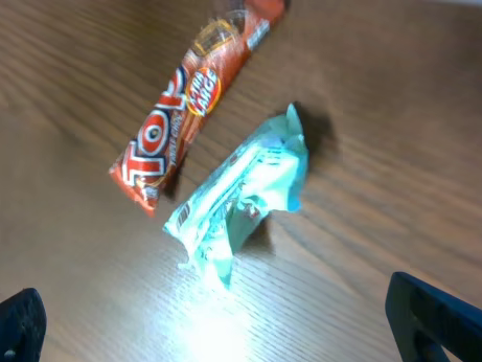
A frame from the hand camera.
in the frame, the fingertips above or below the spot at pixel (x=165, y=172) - Below
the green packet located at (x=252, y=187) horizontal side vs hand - Right
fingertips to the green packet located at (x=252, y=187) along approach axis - 103 mm
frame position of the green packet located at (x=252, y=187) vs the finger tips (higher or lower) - Higher
